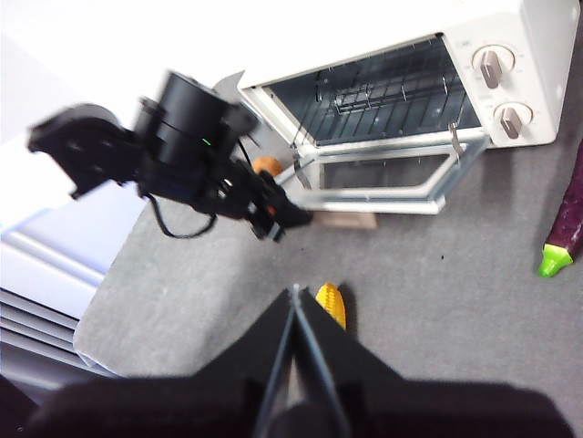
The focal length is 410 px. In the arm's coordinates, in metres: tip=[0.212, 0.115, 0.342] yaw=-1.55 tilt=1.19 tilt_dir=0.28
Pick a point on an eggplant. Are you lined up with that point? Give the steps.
Eggplant: pixel (563, 244)
Where the gripper would land if lowered straight down: below the picture
Gap right in the picture: about 0.113 m
Gap up in the picture: about 0.175 m
Picture right, in the arm's axes = (cos(yaw), sin(yaw)) = (cos(-1.55), sin(-1.55)) = (0.021, -1.000)
Picture up, in the arm's axes = (-sin(yaw), cos(yaw)) = (1.000, 0.021)
Move = gap right * picture right + gap up * picture up = 0.113 * (0.021, -1.000) + 0.175 * (1.000, 0.021) = (0.177, -0.109) m
New position = tip + move = (0.212, 0.115) + (0.177, -0.109) = (0.389, 0.006) m
Distance to move = sqrt(0.177^2 + (-0.109)^2) = 0.208 m
Lined up (within 0.02 m)? 0.208 >= 0.02, so no
